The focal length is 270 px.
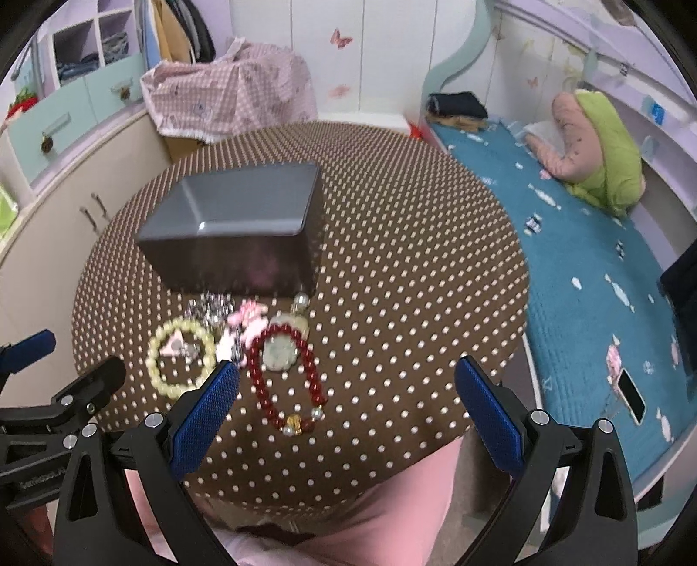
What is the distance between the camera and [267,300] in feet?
0.692

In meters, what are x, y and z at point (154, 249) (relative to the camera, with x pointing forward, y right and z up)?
(0.171, -0.148, 0.031)

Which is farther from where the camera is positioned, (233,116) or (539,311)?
(233,116)

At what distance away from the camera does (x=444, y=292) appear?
21.1 centimetres

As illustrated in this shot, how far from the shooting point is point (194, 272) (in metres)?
0.192

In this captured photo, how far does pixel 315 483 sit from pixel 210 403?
94mm

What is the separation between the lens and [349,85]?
1.283 m

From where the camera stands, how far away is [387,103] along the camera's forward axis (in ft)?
4.498

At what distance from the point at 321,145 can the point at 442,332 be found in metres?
0.342

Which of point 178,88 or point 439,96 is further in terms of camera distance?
point 439,96

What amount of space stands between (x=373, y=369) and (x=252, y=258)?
11.1cm

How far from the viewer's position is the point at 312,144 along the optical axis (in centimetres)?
38.8

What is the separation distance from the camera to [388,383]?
0.559 ft

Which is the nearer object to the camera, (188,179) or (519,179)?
(188,179)

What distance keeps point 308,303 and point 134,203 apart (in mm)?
365

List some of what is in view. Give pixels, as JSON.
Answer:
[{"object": "red bracelet", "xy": [285, 380]}]

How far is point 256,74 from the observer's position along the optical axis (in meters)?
0.742

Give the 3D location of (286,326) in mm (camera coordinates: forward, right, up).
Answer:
(185, -40, -26)
